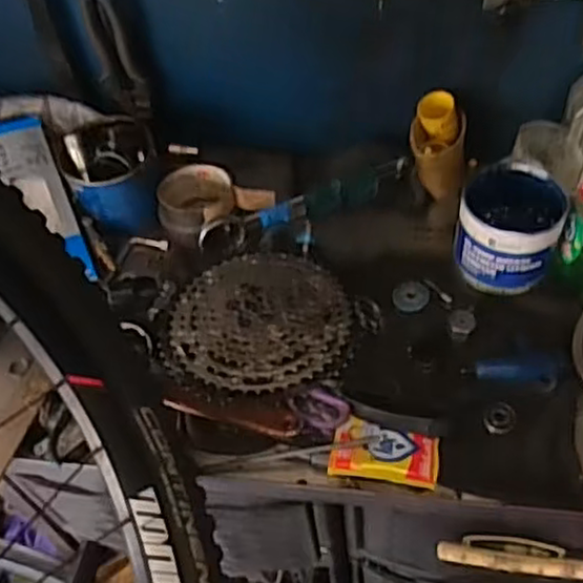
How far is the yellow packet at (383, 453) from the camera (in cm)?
61.9
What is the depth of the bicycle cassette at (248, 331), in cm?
69.9
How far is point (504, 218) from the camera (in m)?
0.699
